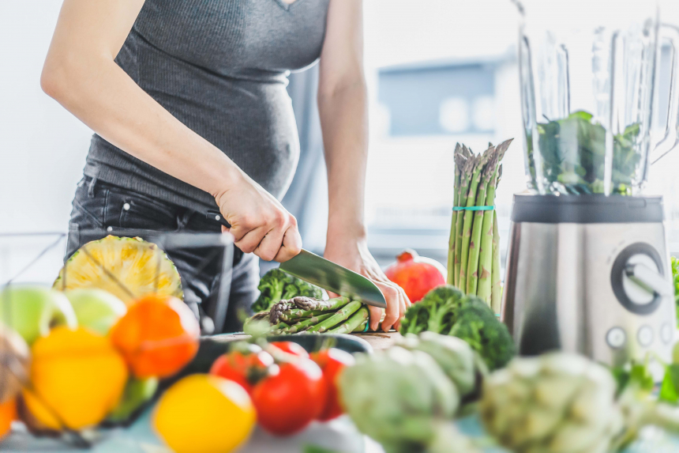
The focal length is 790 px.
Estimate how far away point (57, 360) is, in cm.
61.5
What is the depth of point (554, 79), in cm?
90.2
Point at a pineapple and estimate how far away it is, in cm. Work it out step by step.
Location: (121, 269)
Endpoints: (64, 266), (178, 273)
Apparent size = √((178 - 64)² + (273 - 266)²) = 114 px
Actual size ≈ 14.6 cm
Depth = focal length × actual size / apparent size = 790 × 14.6 / 114 = 101.2 cm
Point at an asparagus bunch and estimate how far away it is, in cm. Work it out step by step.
Location: (476, 224)
Endpoints: (474, 294), (489, 144)
Apparent size = √((489 - 474)² + (294 - 144)²) = 151 px
Actual size ≈ 20.9 cm
Depth = focal length × actual size / apparent size = 790 × 20.9 / 151 = 109.3 cm
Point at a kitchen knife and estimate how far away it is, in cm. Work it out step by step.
Location: (325, 274)
Endpoints: (207, 217), (385, 303)
Apparent size = √((385 - 207)² + (303 - 217)²) = 198 px
Actual size ≈ 25.7 cm
Depth = focal length × actual size / apparent size = 790 × 25.7 / 198 = 102.5 cm
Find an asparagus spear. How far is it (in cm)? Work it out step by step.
Location: (479, 225)
Endpoints: (468, 293), (492, 148)
Apparent size = √((492 - 468)² + (293 - 148)²) = 147 px
Actual size ≈ 20.3 cm
Depth = focal length × actual size / apparent size = 790 × 20.3 / 147 = 109.1 cm
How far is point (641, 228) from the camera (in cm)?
77.3
